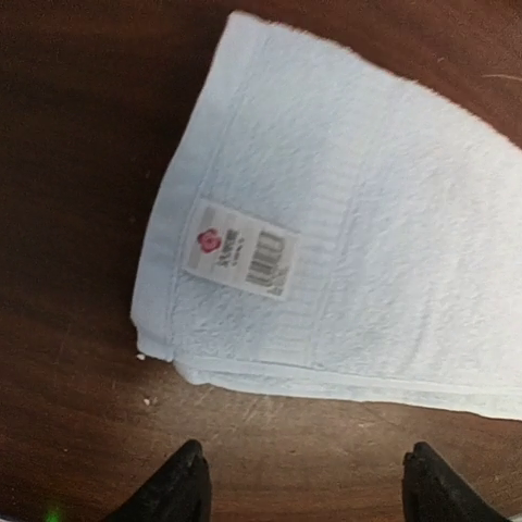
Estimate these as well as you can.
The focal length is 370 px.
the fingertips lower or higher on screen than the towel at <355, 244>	Lower.
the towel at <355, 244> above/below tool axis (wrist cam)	2.8 cm up.
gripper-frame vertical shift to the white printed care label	3.3 cm up.
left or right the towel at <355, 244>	Right.
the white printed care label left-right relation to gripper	Left.
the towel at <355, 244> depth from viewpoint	17.0 cm.
